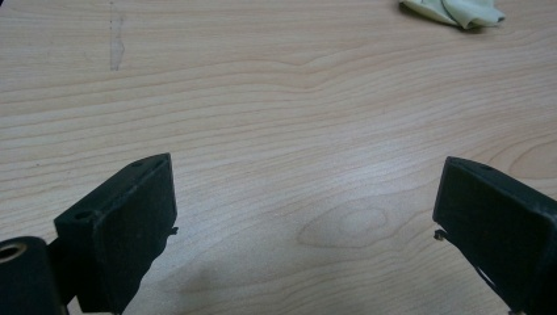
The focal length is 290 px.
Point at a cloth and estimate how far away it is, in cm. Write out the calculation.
Pixel: (465, 13)
Endpoints: (419, 14), (502, 14)
Span in pixels = 502 - 419 = 83 px
True span ≈ 7.5 cm
Distance from the camera = focal length * true span / span in pixels = 290 * 7.5 / 83 = 26.2 cm
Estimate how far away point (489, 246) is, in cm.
7.4
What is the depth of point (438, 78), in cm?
20.7
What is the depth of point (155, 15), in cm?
23.4
